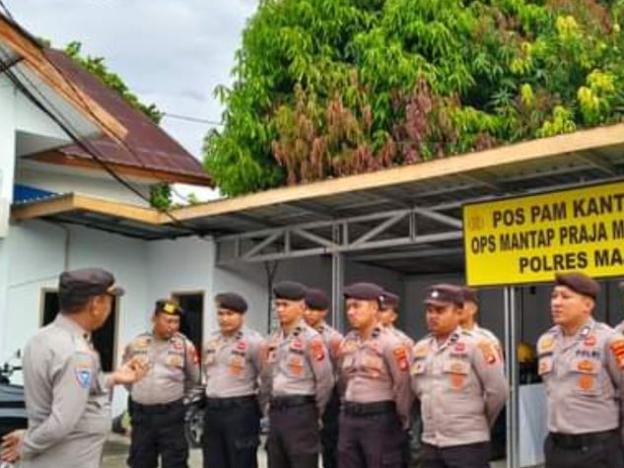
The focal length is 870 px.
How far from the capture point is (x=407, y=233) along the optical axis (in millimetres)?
10442

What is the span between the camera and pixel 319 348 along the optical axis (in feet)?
17.9

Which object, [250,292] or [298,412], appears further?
[250,292]

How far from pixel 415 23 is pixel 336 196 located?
5.76 meters

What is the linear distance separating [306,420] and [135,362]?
1.53 meters

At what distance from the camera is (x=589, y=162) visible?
688 centimetres

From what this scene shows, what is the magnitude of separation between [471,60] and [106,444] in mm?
7958

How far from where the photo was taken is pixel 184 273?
12.1 m

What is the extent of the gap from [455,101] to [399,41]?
1.32m

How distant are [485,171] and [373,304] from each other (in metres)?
2.84

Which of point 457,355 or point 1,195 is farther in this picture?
point 1,195

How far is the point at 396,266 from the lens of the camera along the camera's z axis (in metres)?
13.2

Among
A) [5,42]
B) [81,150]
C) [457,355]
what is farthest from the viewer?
[81,150]

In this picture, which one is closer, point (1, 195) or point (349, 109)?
point (1, 195)

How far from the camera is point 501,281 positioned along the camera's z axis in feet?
26.1

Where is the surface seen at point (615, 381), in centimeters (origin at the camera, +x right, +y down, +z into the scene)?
(144, 71, 405)

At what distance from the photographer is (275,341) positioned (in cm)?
577

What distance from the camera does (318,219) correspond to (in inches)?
398

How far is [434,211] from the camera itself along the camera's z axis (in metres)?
8.78

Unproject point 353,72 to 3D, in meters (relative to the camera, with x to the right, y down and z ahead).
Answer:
(0.67, -2.62, 14.06)

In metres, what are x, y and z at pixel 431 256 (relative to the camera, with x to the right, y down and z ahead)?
(1.65, 0.31, 11.99)

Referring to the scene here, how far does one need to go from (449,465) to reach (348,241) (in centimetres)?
571

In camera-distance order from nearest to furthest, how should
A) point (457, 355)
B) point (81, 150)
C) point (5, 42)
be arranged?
point (457, 355)
point (5, 42)
point (81, 150)
